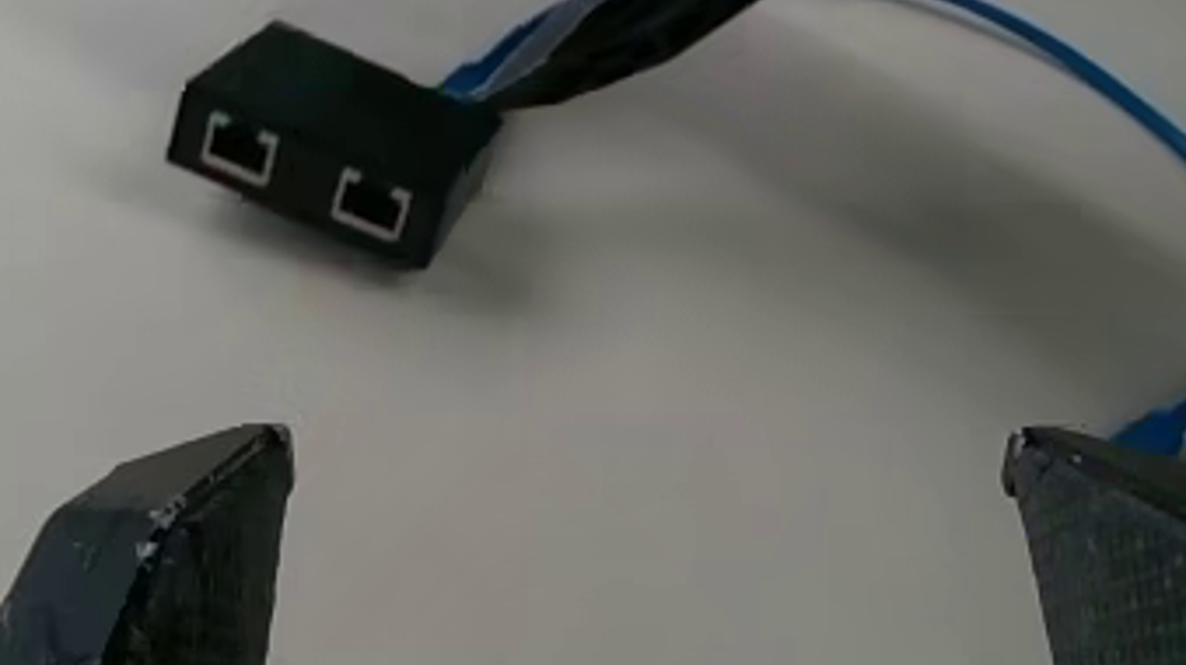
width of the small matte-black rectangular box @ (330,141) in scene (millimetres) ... 58
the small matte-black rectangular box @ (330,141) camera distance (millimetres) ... 273
